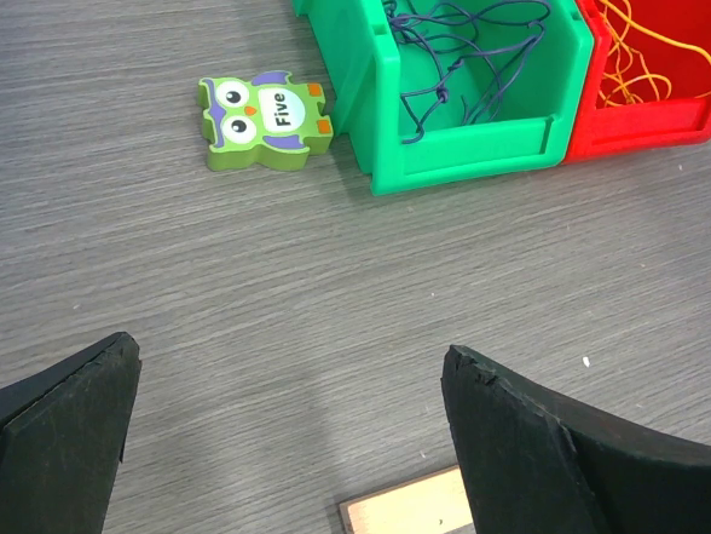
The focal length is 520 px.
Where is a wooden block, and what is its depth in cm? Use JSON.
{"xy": [418, 509], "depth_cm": 23.4}
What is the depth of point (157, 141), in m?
0.286
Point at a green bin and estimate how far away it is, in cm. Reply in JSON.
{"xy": [380, 69], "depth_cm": 23.6}
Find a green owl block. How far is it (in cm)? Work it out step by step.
Location: (266, 124)
Opposite edges: (203, 128), (325, 117)
Apparent span = √((325 − 203)² + (128 − 117)²) = 122 px
Actual span ≈ 6.7 cm
Depth = focal length × actual span ÷ apparent span = 520 × 6.7 ÷ 122 = 28.6 cm
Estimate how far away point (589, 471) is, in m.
0.075
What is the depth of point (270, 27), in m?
0.328
